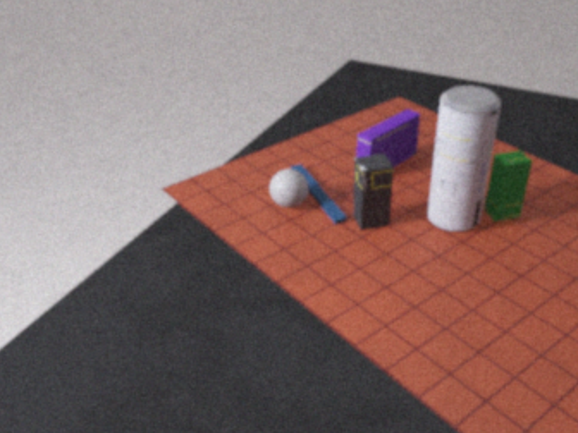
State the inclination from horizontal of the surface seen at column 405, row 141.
90 degrees
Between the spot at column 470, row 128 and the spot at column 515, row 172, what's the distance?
85 mm
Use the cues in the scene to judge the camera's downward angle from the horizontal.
34 degrees
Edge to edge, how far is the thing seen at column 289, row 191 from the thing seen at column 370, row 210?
50 mm
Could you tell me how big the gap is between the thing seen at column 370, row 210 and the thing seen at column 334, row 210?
9 mm
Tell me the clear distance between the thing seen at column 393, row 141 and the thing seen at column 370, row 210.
61 mm
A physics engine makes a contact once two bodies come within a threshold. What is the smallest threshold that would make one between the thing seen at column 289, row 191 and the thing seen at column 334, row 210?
11 mm
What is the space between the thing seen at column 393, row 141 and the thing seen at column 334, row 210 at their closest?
50 mm
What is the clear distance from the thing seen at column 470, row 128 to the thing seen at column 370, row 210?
41 mm
